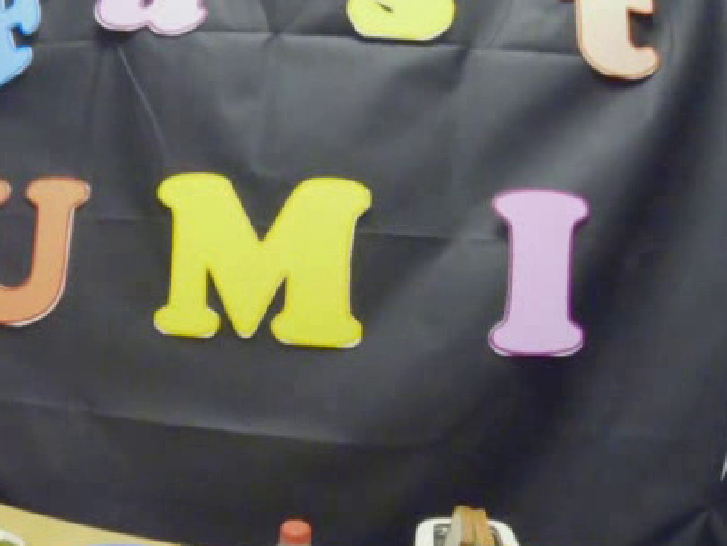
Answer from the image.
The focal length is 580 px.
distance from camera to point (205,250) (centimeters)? 93.6
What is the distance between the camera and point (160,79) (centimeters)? 95.0
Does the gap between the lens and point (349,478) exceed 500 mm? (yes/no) yes
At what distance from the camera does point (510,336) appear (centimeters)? 91.5
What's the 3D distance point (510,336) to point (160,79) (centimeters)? 79.8
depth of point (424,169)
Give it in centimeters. 94.4
